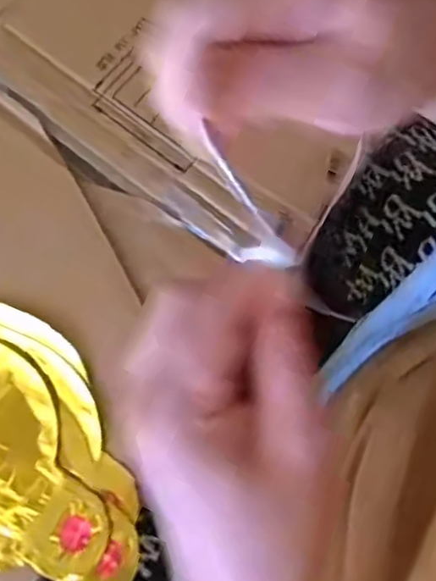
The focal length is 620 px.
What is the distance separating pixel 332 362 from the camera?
0.562 meters

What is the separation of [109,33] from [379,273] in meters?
0.340

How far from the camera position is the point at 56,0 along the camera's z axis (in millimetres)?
386

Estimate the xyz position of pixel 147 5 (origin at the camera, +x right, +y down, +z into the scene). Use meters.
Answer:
(-0.046, -0.186, 0.382)

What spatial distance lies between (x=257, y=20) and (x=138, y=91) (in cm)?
22.3

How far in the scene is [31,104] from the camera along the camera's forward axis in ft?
1.234

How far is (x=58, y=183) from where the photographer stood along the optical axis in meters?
0.362

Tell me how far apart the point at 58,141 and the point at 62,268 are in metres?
0.082

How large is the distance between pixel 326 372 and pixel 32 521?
301 mm

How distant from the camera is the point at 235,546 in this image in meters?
0.210

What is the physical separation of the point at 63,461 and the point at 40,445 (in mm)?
14

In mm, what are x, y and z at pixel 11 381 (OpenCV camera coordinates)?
(-107, 44, 337)

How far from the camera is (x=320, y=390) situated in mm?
547

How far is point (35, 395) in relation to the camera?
0.335 meters

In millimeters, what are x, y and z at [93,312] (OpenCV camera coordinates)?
(-67, 9, 342)

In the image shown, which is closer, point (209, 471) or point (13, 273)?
point (209, 471)

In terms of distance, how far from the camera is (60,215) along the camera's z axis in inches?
14.01

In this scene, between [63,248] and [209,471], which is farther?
[63,248]

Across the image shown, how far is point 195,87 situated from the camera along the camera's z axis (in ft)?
0.547

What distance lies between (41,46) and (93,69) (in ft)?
0.131
